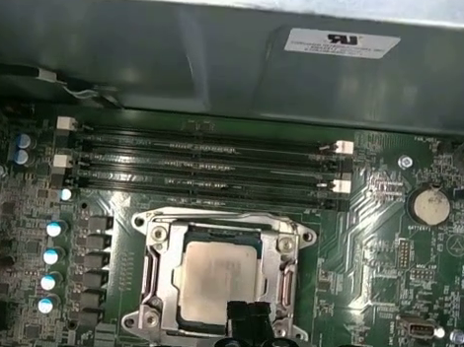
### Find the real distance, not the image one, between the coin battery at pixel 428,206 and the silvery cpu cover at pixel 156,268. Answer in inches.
Around 6.0 in, point to point.

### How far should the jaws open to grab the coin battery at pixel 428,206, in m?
It measures about 0.023 m.

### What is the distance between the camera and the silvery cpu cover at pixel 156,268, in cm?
Maybe 21.3 cm.

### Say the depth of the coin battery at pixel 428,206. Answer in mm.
213 mm from the camera.

